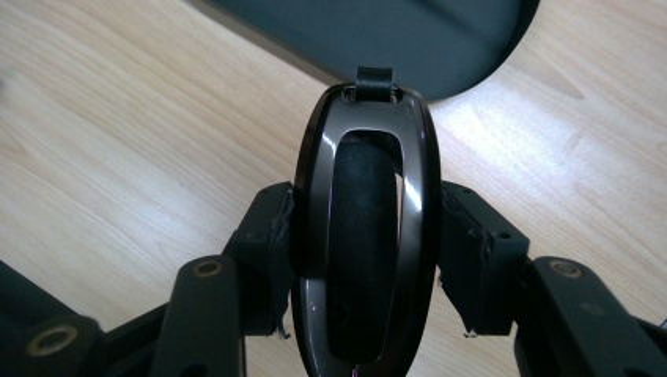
Measured from the camera, the spot at x=233, y=255 is 7.2cm away.
The distance from the camera to the spot at x=173, y=226 comes out to 28.6cm.
The range from the camera to the spot at x=44, y=305 is 30.4cm.
The distance separating the spot at x=233, y=255 and the spot at x=183, y=157 is roughly 23.4cm.
The 3D distance between the spot at x=44, y=305 and the spot at x=468, y=203 comes to 37.7cm.
Looking at the spot at x=183, y=157 and the spot at x=468, y=203, what sits nearer the lens is the spot at x=468, y=203.
